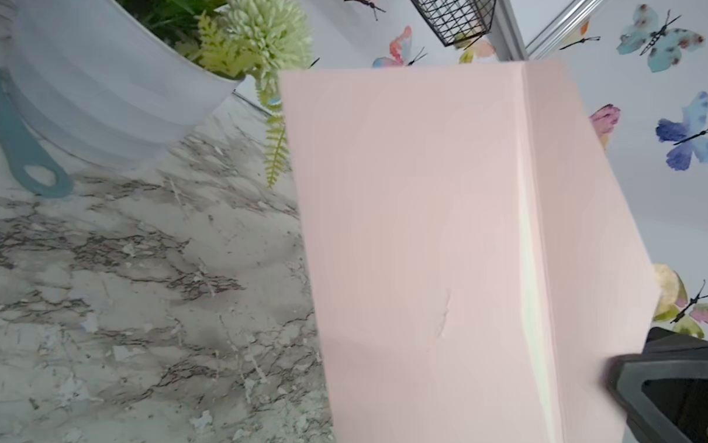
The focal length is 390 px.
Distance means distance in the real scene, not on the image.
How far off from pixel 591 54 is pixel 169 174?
31.72 inches

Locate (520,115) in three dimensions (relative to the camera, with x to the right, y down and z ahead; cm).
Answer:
(6.7, -3.9, 15.4)

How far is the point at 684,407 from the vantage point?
16.6 centimetres

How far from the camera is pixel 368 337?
137mm

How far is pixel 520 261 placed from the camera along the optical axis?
15.6cm

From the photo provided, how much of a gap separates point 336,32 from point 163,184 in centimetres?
38.7

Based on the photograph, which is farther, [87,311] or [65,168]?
[65,168]

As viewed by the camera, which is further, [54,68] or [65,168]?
[65,168]

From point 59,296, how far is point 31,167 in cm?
9.3

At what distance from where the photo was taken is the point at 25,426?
0.197 metres

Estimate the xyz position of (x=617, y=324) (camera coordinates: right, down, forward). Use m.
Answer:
(0.119, 0.043, 0.158)

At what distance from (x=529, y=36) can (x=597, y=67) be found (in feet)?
0.495

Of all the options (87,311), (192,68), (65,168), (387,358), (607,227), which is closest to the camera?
(387,358)

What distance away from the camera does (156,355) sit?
263 millimetres

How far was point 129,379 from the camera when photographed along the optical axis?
0.794ft

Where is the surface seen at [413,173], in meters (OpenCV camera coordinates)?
(0.023, -0.016, 0.144)

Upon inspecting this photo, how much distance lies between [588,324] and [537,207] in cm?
5.5

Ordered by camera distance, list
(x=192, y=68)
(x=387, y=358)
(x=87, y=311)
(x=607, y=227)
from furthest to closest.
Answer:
(x=192, y=68) > (x=87, y=311) > (x=607, y=227) > (x=387, y=358)

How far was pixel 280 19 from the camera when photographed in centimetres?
28.7

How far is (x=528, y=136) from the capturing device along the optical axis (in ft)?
0.507

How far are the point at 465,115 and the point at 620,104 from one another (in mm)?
775

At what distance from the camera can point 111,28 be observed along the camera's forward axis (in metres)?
0.265

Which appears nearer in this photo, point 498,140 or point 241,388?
point 498,140
